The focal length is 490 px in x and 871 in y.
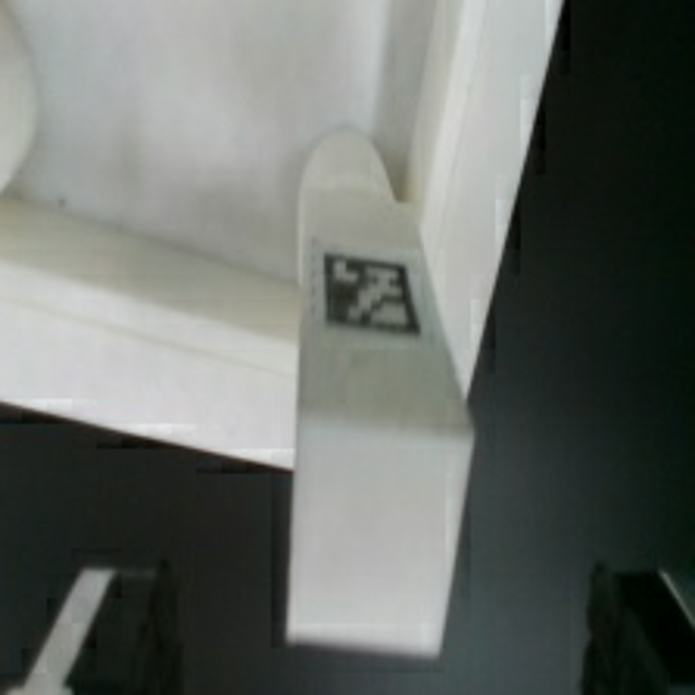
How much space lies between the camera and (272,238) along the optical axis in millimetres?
174

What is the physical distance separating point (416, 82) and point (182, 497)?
0.427 feet

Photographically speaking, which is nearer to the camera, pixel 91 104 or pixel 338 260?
pixel 338 260

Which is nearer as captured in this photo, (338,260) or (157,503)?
(338,260)

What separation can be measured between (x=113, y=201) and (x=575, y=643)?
0.781 feet

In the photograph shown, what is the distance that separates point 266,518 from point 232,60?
10.7 cm

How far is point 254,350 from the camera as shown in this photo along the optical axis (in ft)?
0.517

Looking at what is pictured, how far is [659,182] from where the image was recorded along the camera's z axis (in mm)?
185

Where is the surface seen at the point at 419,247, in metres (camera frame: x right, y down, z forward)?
(0.018, -0.014, 0.126)

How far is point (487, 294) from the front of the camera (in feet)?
0.526

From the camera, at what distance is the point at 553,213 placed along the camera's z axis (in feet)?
0.605

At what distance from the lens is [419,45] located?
0.160 m

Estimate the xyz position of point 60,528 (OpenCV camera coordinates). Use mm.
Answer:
(-117, 41, 202)

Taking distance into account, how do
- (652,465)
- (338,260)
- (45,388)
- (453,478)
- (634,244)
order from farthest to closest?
(652,465)
(634,244)
(45,388)
(338,260)
(453,478)

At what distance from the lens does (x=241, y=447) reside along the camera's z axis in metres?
0.167

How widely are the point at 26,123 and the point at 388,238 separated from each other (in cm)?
11.3

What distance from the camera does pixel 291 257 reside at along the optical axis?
6.96 inches

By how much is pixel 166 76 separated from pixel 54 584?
134 mm

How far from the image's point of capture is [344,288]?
11.0 centimetres

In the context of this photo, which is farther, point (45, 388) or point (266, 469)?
point (266, 469)

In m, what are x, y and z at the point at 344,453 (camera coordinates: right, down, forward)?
(-0.001, 0.010, 0.084)

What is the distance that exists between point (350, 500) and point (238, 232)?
10.2 cm

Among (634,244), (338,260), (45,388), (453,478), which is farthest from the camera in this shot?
(634,244)
